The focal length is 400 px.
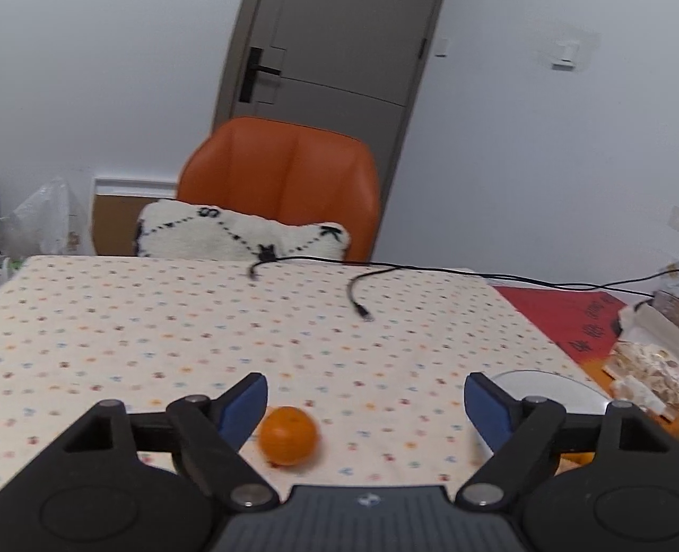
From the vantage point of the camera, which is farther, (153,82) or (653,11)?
(153,82)

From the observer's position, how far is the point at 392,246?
1.870 meters

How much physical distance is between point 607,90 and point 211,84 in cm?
143.3

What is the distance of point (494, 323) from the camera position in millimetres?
528

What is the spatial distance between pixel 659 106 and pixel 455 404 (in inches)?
37.54

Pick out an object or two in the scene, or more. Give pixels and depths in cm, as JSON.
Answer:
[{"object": "orange chair", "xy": [287, 180], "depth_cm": 94.2}, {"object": "white cushion", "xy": [239, 236], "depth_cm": 82.8}, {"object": "small orange", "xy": [288, 435], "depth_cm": 24.1}]

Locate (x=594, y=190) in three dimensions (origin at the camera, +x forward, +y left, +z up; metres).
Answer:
(0.902, -0.695, 0.241)

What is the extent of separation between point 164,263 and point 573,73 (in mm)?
1201

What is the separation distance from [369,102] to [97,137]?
47.75 inches

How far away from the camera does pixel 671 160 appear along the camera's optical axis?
2.213 feet

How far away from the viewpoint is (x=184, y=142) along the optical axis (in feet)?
4.933

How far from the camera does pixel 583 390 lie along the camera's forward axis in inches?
13.53

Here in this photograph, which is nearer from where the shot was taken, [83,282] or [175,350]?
[175,350]

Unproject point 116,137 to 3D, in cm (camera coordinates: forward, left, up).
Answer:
(138.2, 93.6, 57.6)

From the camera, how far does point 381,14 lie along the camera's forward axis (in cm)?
148.8

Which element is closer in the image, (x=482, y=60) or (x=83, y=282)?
(x=83, y=282)

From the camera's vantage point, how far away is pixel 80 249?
52.02 inches

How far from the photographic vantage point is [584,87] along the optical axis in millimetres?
902
